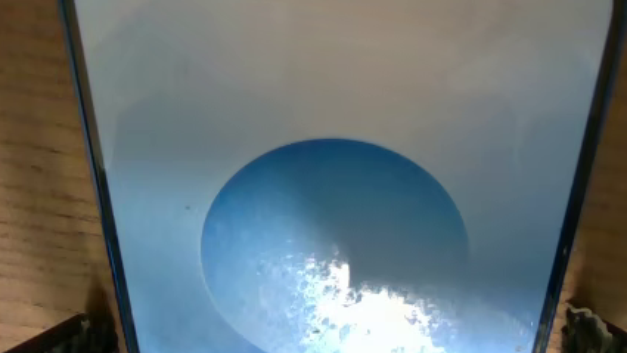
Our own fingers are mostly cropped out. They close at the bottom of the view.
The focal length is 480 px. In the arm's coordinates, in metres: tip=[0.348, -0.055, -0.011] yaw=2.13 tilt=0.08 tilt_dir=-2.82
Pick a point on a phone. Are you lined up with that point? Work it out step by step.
Phone: pixel (345, 77)
Going straight down, the gripper lands at: (337, 344)
Error right in the image ≈ 0.002 m
Error up in the image ≈ 0.053 m
Image right, in the arm's axes = (cos(yaw), sin(yaw)) = (cos(2.13), sin(2.13)) = (-0.531, 0.848)
Image up, in the arm's axes = (-sin(yaw), cos(yaw)) = (-0.848, -0.531)
Move = error right * image right + error up * image up = 0.002 * (-0.531, 0.848) + 0.053 * (-0.848, -0.531) = (-0.046, -0.026) m
Target = tip + move = (0.348, -0.055) + (-0.046, -0.026) = (0.302, -0.081) m
Distance to move = sqrt((-0.046)^2 + (-0.026)^2) = 0.053 m
Lined up (within 0.02 m)? 0.053 >= 0.02, so no
